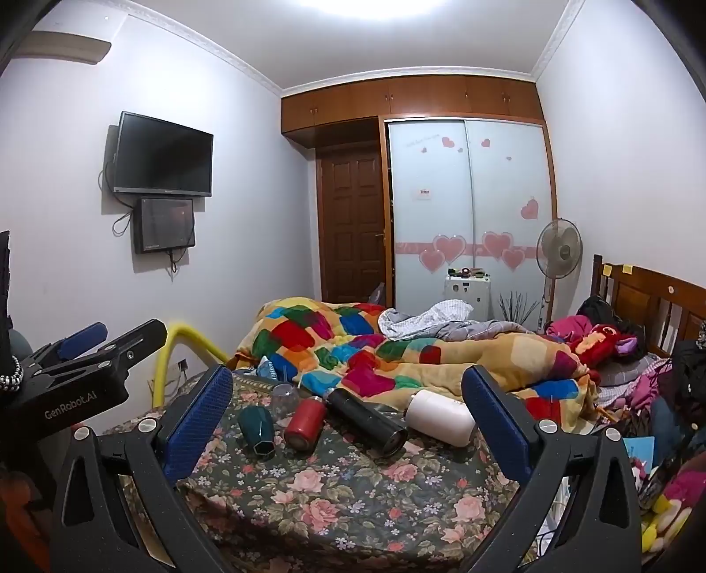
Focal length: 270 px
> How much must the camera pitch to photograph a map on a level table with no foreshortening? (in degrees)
77
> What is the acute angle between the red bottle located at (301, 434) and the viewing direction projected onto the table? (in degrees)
13
